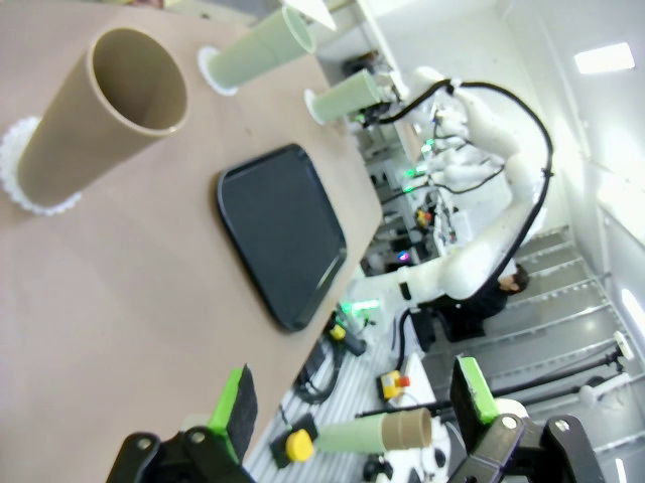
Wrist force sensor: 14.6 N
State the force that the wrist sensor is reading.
The wrist force sensor reads 14.6 N.

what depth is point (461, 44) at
About 4.188 m.

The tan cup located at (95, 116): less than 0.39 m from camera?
Yep.

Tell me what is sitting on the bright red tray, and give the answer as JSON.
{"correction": "The tray is black, not bright red.", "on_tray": []}

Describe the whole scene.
A brown tabletop holds cups standing on white scalloped mats, along with an empty black tray. Beyond the table is a bright room with white robot arms, cables and a person in dark clothing. Black gripper fingers with green parts show at the edge of the view.

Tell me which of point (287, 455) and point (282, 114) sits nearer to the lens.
Point (287, 455).

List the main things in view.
Cups, scalloped mats, tray, table, robot arms, cables, gripper fingers, person

